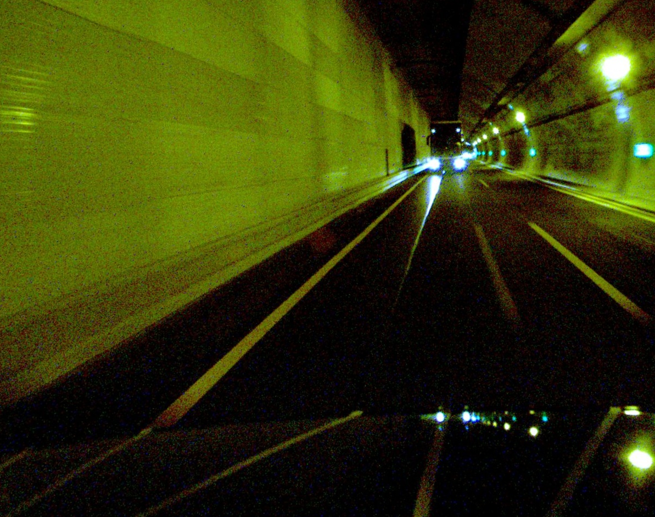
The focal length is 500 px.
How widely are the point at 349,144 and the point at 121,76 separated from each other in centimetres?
1268

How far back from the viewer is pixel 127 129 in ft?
20.9

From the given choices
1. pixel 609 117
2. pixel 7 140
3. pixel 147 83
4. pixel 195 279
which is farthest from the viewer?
pixel 609 117

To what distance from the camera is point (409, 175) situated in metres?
31.9

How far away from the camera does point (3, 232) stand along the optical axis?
494 centimetres

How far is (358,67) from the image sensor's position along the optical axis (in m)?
20.4

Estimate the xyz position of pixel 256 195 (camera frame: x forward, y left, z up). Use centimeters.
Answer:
(1015, 125, 123)

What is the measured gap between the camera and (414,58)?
31.8 metres

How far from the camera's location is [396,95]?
111 feet

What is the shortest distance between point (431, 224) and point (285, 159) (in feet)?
12.0

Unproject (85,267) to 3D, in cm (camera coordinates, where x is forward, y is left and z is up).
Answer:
(588, 231, -2)

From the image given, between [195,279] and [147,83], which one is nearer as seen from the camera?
[195,279]

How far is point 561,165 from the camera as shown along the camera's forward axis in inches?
907

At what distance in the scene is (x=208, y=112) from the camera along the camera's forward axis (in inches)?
325

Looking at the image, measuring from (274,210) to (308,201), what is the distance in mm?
2428

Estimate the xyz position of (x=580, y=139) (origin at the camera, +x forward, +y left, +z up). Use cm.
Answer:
(1924, -1084, 488)

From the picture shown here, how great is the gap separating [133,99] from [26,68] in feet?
5.00

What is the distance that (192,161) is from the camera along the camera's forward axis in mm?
7785

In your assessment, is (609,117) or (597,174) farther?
(597,174)

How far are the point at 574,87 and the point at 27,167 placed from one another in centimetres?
1785

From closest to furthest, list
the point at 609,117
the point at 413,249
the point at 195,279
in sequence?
1. the point at 195,279
2. the point at 413,249
3. the point at 609,117

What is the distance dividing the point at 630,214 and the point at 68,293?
10.8m

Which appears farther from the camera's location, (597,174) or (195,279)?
(597,174)
